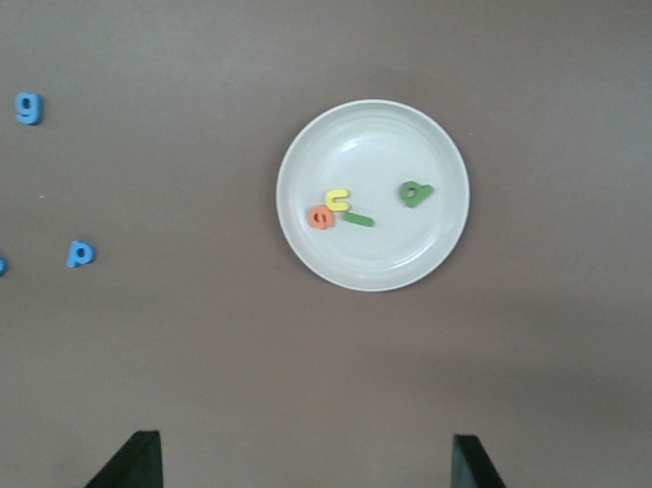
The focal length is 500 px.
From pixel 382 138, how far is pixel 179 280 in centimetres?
28.2

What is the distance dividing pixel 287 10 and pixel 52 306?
17.14 inches

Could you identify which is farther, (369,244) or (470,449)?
(369,244)

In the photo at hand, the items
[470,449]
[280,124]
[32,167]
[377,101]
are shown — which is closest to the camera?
[470,449]

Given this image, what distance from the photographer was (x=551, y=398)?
0.557m

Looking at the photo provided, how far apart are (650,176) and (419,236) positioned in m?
0.248

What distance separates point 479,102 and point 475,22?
7.8 centimetres

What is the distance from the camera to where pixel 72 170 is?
1.855 ft

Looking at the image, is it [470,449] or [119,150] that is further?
[119,150]

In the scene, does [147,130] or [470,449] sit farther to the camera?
[147,130]

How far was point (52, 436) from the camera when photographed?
2.082 ft

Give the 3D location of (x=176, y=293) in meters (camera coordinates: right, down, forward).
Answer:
(-0.174, 0.059, 0.581)

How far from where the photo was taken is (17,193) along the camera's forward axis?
0.577 meters

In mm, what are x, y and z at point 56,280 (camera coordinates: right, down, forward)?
(-319, 44, 593)

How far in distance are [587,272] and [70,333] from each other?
607mm

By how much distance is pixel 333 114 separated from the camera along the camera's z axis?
0.507 m

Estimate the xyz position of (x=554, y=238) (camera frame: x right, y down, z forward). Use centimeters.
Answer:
(24.7, -0.5, 52.5)

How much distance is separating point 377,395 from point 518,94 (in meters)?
0.368

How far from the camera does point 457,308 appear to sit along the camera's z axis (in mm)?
550

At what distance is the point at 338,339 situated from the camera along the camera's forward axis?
0.571 meters

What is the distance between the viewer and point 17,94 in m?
0.555

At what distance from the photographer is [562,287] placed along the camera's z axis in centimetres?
53.4

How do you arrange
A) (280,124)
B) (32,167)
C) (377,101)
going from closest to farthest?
(377,101), (280,124), (32,167)
